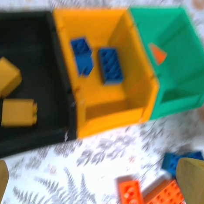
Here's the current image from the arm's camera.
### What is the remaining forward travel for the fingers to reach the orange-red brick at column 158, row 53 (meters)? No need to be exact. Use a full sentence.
Along the gripper's pointing direction, the orange-red brick at column 158, row 53 lies ahead of the fingertips by 0.26 meters.

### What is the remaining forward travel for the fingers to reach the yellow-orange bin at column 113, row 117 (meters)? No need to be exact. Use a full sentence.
Along the gripper's pointing direction, the yellow-orange bin at column 113, row 117 lies ahead of the fingertips by 0.14 meters.

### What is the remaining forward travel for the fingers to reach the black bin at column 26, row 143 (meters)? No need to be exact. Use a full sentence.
Along the gripper's pointing direction, the black bin at column 26, row 143 lies ahead of the fingertips by 0.10 meters.

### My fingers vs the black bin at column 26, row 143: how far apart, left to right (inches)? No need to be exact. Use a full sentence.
The left/right gap between the gripper fingers and the black bin at column 26, row 143 measures 3 inches left.

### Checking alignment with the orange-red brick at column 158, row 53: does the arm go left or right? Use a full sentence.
Relative to the end effector, the orange-red brick at column 158, row 53 falls on the right.

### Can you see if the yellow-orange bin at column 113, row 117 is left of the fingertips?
nope

